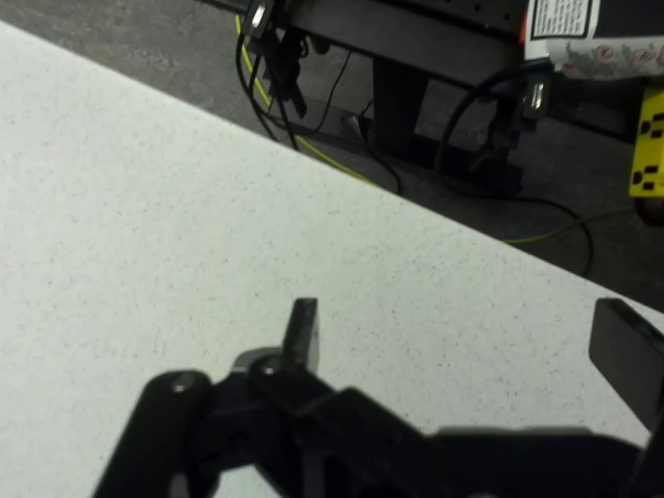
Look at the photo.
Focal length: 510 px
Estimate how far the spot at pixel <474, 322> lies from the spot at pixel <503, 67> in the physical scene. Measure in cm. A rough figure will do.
about 22cm
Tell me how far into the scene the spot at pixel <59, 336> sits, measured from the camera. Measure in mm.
about 412mm
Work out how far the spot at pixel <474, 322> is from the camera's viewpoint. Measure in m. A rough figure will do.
about 0.37m
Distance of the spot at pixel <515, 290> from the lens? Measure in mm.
about 363mm
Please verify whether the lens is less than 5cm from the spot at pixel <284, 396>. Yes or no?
no
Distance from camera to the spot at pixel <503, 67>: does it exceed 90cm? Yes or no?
no
